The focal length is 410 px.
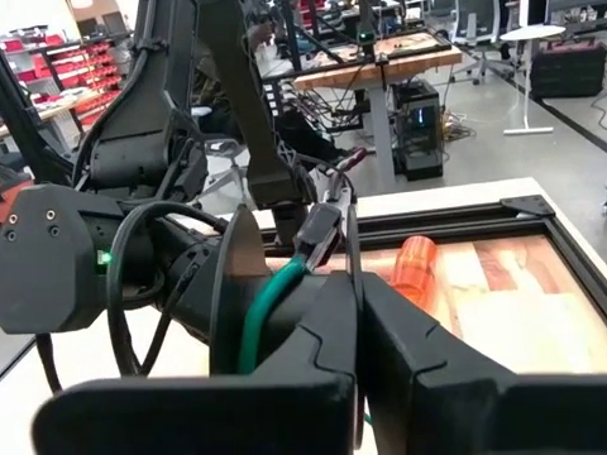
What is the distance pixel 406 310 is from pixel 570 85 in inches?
166.30

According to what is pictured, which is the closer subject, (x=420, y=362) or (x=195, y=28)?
(x=420, y=362)

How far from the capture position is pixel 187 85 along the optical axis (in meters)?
0.329

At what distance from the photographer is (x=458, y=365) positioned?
0.060 meters

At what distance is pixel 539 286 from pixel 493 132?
3.086 metres

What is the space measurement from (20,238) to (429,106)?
2.664 meters

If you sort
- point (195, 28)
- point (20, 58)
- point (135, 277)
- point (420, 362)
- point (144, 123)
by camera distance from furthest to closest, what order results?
point (20, 58) > point (195, 28) > point (144, 123) > point (135, 277) > point (420, 362)

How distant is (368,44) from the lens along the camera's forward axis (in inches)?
81.43

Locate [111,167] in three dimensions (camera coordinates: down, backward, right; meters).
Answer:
(-0.042, -0.286, -0.133)

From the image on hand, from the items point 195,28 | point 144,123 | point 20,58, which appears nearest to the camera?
point 144,123

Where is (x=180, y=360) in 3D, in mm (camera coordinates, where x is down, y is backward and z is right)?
(163, -502, -150)

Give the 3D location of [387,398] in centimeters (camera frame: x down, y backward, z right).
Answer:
(3.2, -7.5, 1.6)

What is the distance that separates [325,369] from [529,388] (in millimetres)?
30

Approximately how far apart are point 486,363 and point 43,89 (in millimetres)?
5242

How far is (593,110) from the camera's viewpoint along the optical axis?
313.1cm

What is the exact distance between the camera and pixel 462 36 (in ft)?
13.603

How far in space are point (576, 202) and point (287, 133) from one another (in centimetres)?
167.0

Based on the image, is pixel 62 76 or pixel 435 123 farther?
pixel 62 76

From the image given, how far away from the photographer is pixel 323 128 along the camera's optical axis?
2978 mm

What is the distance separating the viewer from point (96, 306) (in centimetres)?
21.2

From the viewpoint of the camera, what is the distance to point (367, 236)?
62.3 cm

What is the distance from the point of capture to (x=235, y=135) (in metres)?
2.621

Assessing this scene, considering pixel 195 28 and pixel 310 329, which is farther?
pixel 195 28
